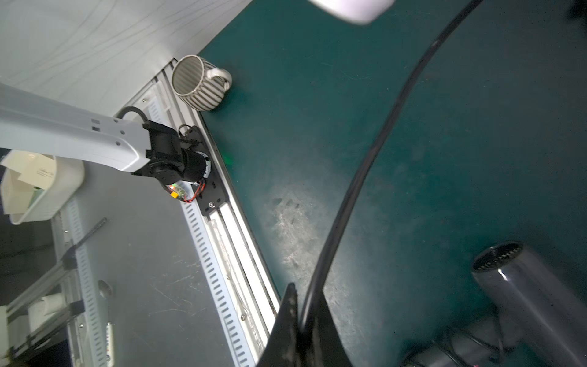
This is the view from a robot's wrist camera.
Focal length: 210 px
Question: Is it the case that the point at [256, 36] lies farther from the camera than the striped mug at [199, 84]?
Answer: Yes.

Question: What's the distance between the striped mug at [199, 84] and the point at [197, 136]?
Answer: About 4.8 in.

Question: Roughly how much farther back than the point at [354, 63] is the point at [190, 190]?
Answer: About 2.8 in.

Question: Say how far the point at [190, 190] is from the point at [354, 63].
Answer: About 17.2 in.

